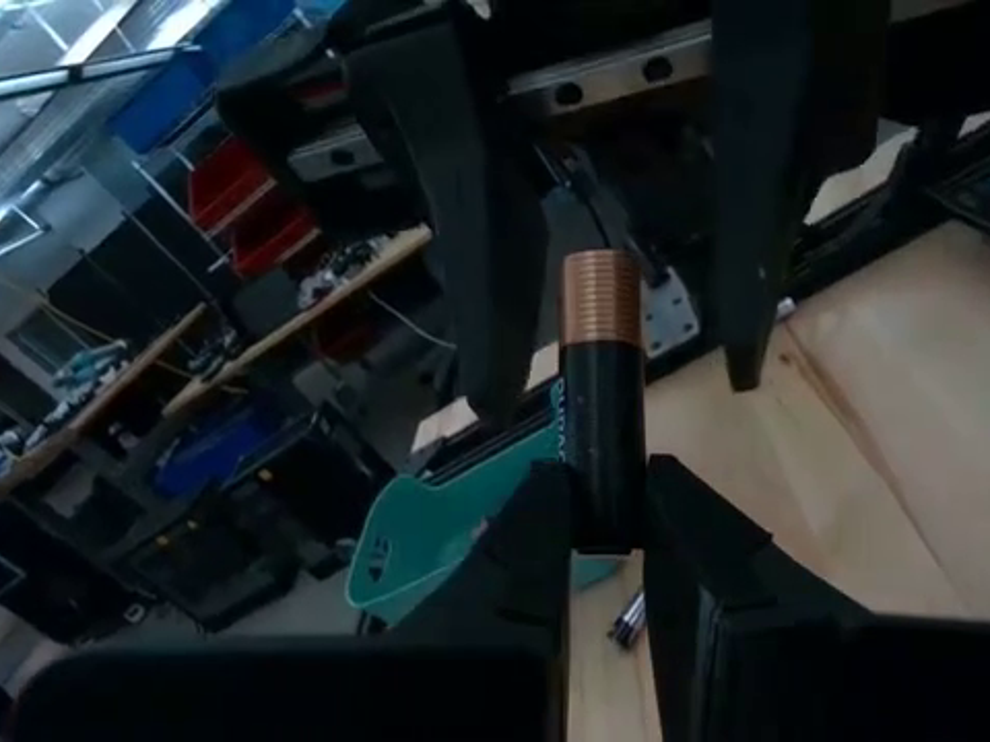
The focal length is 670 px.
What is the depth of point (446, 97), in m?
0.13
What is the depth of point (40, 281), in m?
4.29
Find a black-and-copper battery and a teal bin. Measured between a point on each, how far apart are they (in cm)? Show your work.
Black-and-copper battery: at (603, 357), depth ≈ 10.6 cm
Teal bin: at (423, 518), depth ≈ 56.6 cm
Gap in the image plane ≈ 15.4 cm
Depth gap = 56.6 - 10.6 = 46.0 cm
Straight-line distance = sqrt(gap in the image plane^2 + depth gap^2) = sqrt(15.4^2 + 46.0^2) = 48.5 cm
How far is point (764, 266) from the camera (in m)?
0.10
